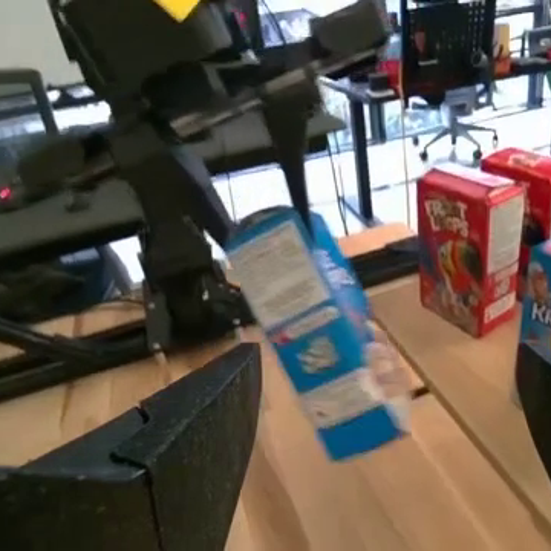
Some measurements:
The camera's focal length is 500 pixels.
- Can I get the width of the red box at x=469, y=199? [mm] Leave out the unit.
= 81
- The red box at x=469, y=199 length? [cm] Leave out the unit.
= 13.1
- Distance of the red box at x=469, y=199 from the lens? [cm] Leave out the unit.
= 35.8
